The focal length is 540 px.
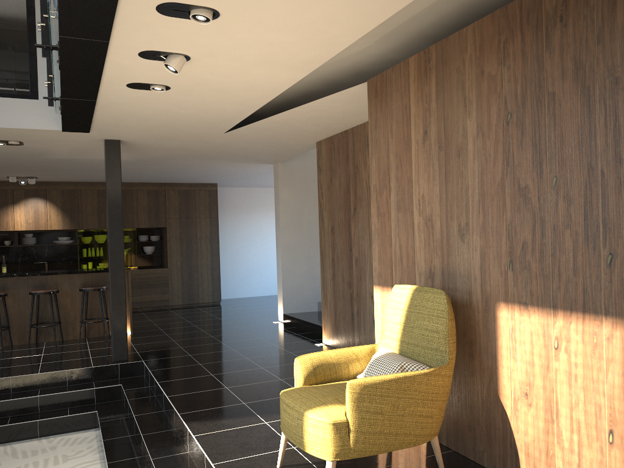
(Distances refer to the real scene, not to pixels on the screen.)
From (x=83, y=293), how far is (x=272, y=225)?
6198 millimetres

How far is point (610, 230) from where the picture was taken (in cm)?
248

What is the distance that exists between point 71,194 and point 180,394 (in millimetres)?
7189

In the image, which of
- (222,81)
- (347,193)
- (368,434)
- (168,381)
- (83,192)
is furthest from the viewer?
(83,192)

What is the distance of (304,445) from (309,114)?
3.55 meters

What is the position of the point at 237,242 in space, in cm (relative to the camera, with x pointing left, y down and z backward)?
(180, 3, -1317)

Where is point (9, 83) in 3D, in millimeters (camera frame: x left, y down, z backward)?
(13316, -6937, -23782)

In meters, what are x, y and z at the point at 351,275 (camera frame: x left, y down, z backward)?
(-0.47, 0.40, -6.44)

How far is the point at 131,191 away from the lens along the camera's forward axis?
11303 mm

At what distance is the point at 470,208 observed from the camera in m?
3.32

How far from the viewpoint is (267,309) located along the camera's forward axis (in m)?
10.9

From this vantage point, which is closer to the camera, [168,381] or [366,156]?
[168,381]

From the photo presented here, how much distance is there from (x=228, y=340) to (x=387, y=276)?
407 cm

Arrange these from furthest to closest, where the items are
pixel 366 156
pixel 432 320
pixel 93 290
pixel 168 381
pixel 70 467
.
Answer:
pixel 93 290, pixel 366 156, pixel 168 381, pixel 70 467, pixel 432 320

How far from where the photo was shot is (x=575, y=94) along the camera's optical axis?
262 centimetres

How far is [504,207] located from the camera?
307cm

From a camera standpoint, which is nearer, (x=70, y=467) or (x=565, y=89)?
(x=565, y=89)

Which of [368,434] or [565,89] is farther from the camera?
[368,434]

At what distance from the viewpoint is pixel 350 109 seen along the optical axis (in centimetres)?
541

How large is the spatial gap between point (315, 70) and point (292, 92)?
2.60ft

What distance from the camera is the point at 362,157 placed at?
6.11m

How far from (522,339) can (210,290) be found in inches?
380

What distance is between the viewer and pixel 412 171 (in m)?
3.87
